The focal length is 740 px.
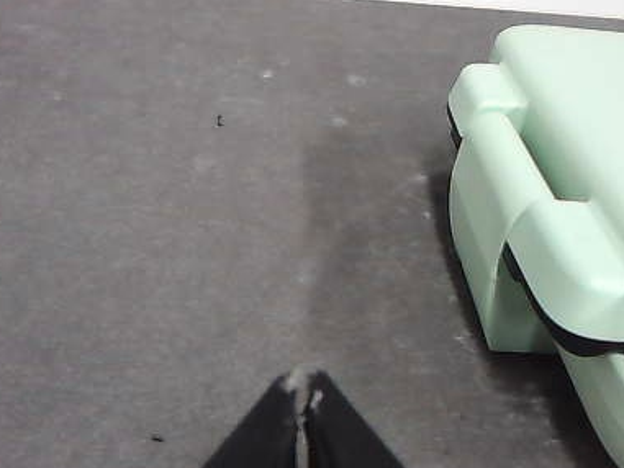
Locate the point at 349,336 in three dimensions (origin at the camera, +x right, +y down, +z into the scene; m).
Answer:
(0.016, 0.042, 0.309)

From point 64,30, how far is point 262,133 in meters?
0.215

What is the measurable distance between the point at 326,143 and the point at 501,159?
167 millimetres

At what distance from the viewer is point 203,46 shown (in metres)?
0.560

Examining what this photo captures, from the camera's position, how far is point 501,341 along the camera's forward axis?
30.1 centimetres

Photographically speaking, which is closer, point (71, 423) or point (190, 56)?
point (71, 423)

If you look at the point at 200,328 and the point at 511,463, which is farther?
the point at 200,328

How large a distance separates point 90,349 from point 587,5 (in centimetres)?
60.4

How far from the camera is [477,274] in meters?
0.314

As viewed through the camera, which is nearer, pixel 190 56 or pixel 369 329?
pixel 369 329

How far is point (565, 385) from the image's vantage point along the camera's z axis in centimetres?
29.7

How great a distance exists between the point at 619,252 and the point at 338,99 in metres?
0.295

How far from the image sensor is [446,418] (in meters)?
0.278

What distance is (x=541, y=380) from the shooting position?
0.975 feet

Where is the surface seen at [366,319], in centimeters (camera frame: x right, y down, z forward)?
(2.3, 3.7, 31.9)

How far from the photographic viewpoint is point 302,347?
0.301m

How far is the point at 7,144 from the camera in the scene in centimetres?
41.1

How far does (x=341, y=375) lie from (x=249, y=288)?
0.203ft

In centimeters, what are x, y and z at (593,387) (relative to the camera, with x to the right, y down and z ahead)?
(9.1, 4.9, 24.2)

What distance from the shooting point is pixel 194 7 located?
632 millimetres

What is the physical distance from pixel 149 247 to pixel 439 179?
0.171 m

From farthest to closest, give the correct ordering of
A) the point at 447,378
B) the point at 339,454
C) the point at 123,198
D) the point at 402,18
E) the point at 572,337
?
the point at 402,18 > the point at 123,198 > the point at 447,378 > the point at 572,337 > the point at 339,454

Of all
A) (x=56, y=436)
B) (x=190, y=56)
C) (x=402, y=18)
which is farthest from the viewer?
(x=402, y=18)
